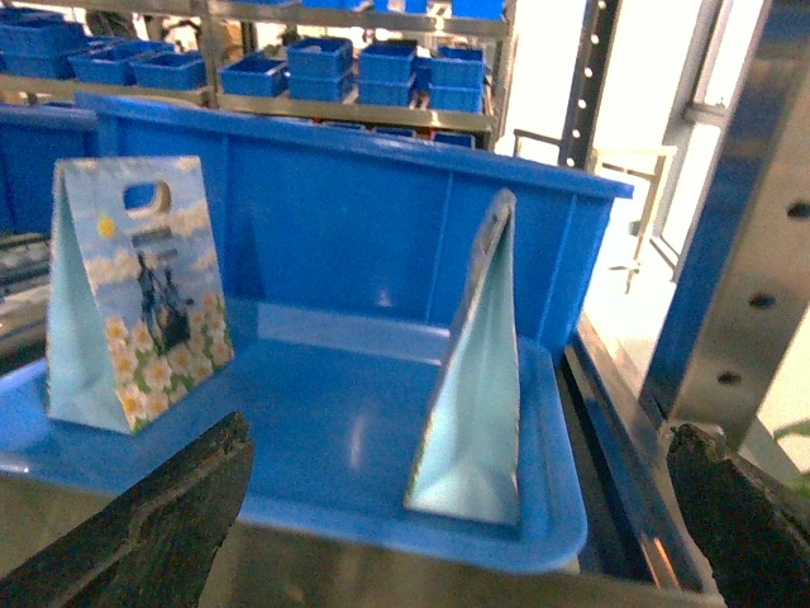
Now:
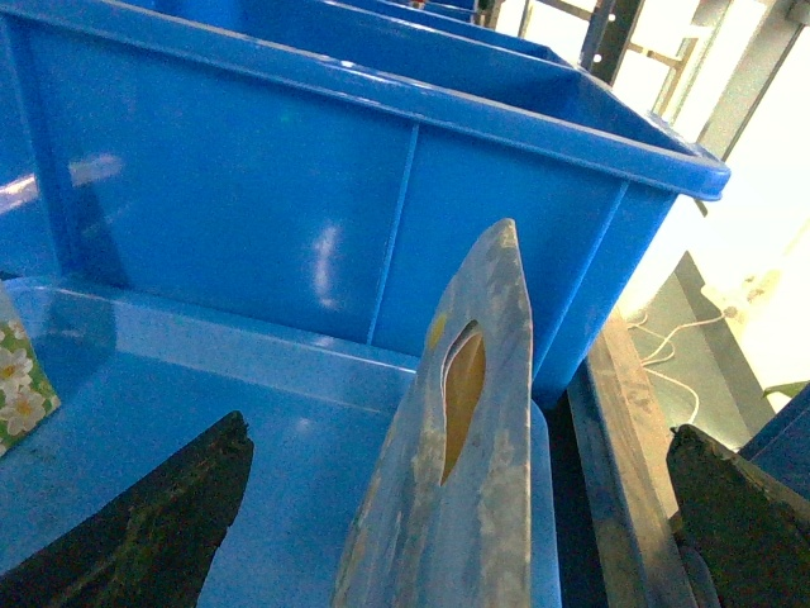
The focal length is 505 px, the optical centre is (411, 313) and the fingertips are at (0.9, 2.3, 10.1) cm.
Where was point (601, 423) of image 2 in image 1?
[591, 368]
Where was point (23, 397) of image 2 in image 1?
[221, 344]
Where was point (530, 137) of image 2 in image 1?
[516, 174]
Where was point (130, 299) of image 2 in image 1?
[268, 302]
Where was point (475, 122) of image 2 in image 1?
[484, 167]
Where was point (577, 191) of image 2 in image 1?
[548, 207]
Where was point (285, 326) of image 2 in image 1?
[371, 313]
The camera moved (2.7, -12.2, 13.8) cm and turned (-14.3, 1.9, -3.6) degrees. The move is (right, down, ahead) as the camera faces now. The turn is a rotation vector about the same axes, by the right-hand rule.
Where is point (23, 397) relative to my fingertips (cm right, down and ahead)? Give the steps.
Match in image 1: (221, 344)
Lens distortion: small
Without the rotation = (221, 344) rotated by (14.3, -1.9, 3.6) degrees = (200, 203)
Parallax in y = 203 − 397 = -194 px
Pixels from centre = 203 − 313 = -110 px
Depth = (focal length × move down − pixels from centre × move ahead) / parallax = (505 × (-12.2) − (-110) × 13.8) / (-194) = (-6161 − (-1518)) / (-194) = -4643 / (-194) = 23.9 cm
Right of the camera = (x − centre x) × depth / focal length = (23 − 411) × 23.9 / 505 = -18.4 cm
Down from the camera = (y − centre y) × depth / focal length = (397 − 313) × 23.9 / 505 = 4.0 cm
From the fingertips = (right, down, depth) − fingertips = (-18.4, 4.0, 23.9) − (0.9, 2.3, 10.1) = (-19.3, 1.7, 13.8) cm
Is that point where the fingertips would close? no
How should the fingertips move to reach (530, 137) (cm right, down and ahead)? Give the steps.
Match in image 1: (516, 174)
Lens distortion: small
Without the rotation = (516, 174) rotated by (14.3, -1.9, 3.6) degrees = (522, 34)
Parallax in y = 34 − 137 = -103 px
Pixels from centre = 34 − 313 = -279 px
Depth = (focal length × move down − pixels from centre × move ahead) / parallax = (505 × (-12.2) − (-279) × 13.8) / (-103) = (-6161 − (-3850.2)) / (-103) = -2310.8 / (-103) = 22.4 cm
Right of the camera = (x − centre x) × depth / focal length = (530 − 411) × 22.4 / 505 = 5.3 cm
Down from the camera = (y − centre y) × depth / focal length = (137 − 313) × 22.4 / 505 = -7.8 cm
From the fingertips = (right, down, depth) − fingertips = (5.3, -7.8, 22.4) − (0.9, 2.3, 10.1) = (4.4, -10.1, 12.3) cm
Is that point where the fingertips would close? no
